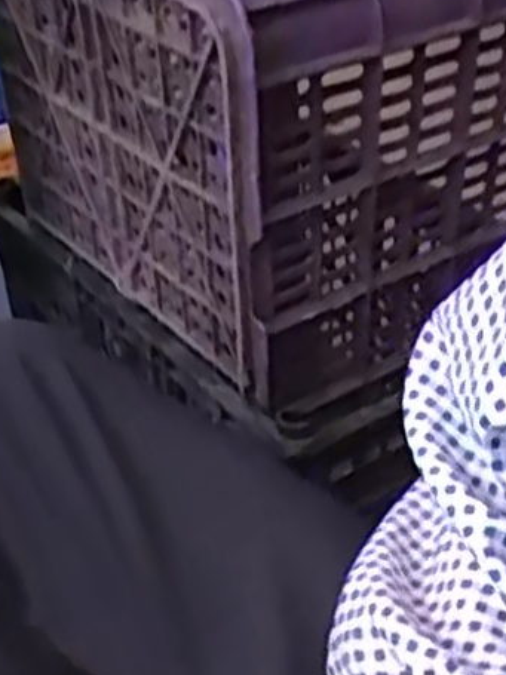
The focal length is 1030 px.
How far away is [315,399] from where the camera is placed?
0.773 meters

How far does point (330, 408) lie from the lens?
78.6 cm

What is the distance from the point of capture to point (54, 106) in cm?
84.4

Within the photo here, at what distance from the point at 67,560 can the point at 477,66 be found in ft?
1.404

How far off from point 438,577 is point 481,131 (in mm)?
453

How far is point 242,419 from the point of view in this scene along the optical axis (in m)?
0.709

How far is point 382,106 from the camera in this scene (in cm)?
67.6

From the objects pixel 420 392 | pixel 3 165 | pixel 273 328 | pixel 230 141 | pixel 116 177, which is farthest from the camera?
pixel 3 165

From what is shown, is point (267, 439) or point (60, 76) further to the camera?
point (60, 76)

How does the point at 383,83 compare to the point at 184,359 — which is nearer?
the point at 383,83

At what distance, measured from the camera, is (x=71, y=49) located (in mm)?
780

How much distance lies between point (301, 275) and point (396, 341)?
119 mm

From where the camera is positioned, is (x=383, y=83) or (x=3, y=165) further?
(x=3, y=165)

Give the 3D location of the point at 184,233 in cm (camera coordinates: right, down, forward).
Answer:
(-4.6, -7.0, 72.4)

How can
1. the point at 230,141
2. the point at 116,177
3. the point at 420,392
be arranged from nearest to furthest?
1. the point at 420,392
2. the point at 230,141
3. the point at 116,177

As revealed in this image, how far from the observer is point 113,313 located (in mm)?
860

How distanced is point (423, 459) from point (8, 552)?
8.64 inches

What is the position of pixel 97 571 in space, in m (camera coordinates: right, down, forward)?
(-0.077, 0.116, 0.505)

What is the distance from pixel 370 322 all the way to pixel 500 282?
420 millimetres

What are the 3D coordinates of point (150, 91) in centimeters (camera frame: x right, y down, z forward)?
(-6.6, -15.9, 69.8)

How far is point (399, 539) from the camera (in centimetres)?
40.3

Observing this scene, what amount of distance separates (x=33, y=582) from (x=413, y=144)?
39.6 centimetres

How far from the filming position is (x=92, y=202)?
0.847 metres
